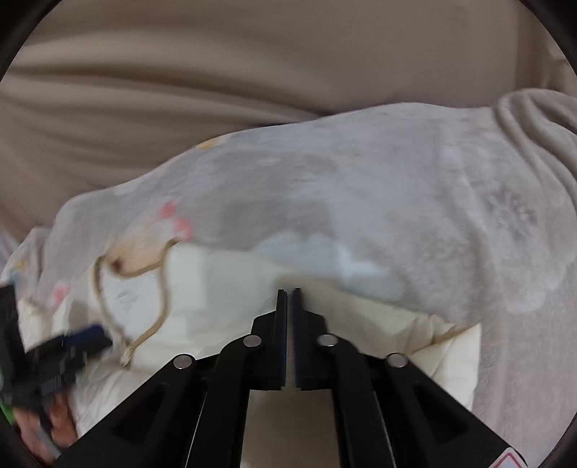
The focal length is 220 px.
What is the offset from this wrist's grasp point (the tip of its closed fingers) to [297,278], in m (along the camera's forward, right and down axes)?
(0.013, 0.004, -0.013)

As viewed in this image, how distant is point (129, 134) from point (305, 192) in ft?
0.865

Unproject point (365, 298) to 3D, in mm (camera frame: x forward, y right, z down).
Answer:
(130, 47, 35)

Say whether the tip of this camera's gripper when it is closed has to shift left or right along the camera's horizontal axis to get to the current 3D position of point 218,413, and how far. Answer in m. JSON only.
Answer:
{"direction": "left", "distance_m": 0.020}

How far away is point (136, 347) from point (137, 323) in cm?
2.4

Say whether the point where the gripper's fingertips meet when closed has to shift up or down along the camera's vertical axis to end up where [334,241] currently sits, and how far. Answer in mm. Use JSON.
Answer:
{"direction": "up", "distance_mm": 37}

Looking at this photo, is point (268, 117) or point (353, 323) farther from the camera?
point (268, 117)

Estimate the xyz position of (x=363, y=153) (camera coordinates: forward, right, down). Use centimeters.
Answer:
(20.5, 7.5, -8.9)

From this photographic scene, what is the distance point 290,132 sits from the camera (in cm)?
25.5

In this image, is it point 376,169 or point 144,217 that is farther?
point 144,217

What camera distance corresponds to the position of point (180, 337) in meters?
0.151

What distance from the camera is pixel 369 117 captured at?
0.227m

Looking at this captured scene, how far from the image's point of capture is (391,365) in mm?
63

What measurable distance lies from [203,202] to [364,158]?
168mm

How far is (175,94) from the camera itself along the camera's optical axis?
19.4 cm

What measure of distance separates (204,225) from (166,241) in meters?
0.048

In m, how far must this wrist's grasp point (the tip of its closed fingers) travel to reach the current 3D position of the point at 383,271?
0.067

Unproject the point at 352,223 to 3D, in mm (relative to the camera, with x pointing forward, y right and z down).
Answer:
(168, 48, -15)

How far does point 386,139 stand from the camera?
0.670 ft

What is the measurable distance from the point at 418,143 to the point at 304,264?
0.174 meters

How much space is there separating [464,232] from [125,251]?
0.352 meters

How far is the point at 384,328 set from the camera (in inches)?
4.60

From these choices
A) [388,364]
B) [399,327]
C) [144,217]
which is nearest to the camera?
[388,364]

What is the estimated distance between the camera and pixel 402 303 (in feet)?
0.426

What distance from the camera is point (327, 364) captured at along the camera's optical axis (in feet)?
0.231

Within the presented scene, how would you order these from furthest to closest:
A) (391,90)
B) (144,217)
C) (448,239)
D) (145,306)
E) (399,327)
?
(144,217) > (391,90) > (145,306) > (448,239) > (399,327)

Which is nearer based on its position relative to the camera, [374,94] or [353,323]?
[353,323]
